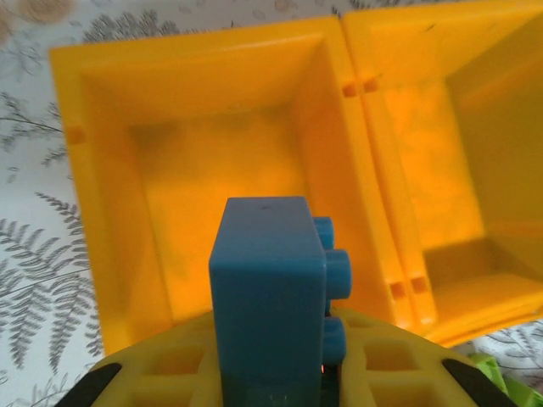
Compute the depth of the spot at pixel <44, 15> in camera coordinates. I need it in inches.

Around 7.8 in.

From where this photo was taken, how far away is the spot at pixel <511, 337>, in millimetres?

The camera is 232 mm from the spot at pixel <511, 337>.

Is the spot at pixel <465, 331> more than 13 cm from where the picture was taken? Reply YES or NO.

YES

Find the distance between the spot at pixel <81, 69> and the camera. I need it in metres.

About 0.124 m from the camera.

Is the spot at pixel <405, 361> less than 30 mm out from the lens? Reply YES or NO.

NO

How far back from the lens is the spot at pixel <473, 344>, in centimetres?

Roughly 22.7 cm from the viewpoint.

